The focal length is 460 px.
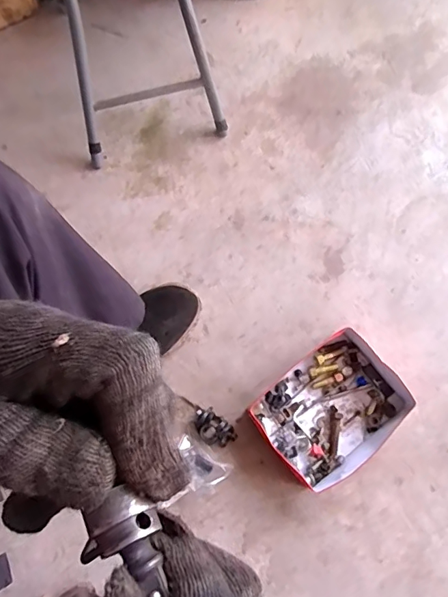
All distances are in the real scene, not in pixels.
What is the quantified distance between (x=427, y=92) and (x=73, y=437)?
93.6 centimetres

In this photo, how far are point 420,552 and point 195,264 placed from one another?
1.818 feet

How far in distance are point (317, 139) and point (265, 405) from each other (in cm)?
47.9

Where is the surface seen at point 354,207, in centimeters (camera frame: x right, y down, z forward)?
(22.8, -15.8, 81.5)

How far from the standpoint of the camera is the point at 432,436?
0.721 metres

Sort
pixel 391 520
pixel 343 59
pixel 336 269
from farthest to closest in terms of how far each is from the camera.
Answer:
pixel 343 59 → pixel 336 269 → pixel 391 520

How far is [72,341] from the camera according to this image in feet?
0.529

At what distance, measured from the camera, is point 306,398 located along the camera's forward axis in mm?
726

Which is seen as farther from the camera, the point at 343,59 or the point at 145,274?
the point at 343,59

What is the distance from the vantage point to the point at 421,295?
0.769 metres

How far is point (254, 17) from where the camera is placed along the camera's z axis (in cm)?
90.0

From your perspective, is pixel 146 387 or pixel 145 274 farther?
pixel 145 274

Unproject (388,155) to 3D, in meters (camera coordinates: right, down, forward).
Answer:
(0.296, -0.258, 0.843)

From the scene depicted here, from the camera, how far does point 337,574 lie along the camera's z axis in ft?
2.221

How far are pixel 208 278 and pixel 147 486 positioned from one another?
623 mm

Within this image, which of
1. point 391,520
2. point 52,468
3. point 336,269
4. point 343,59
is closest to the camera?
point 52,468

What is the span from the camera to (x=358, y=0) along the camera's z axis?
0.922 metres

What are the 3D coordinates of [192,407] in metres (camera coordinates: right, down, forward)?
(-0.050, 0.170, 0.723)

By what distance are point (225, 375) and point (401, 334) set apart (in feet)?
0.957

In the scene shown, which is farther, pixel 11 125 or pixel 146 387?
pixel 11 125

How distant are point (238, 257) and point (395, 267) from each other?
26.3 centimetres

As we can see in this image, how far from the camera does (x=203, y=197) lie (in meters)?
0.812

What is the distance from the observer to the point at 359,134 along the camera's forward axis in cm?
84.8
